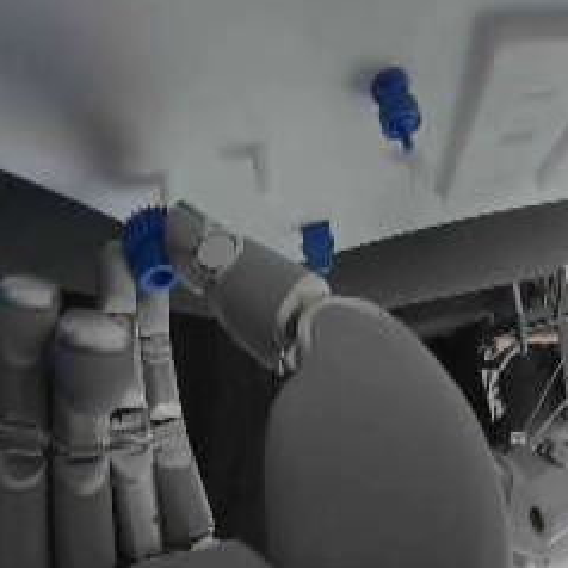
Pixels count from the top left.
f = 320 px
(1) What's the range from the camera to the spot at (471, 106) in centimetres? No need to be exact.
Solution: 11
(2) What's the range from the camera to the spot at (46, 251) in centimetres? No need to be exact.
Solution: 17
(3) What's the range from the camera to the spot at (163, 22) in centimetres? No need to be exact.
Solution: 7
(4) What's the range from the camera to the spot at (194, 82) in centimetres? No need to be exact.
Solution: 9
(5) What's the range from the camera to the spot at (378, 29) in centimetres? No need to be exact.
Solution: 9
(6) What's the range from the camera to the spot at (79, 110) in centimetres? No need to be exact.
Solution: 8
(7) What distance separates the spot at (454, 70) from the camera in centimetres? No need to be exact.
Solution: 10
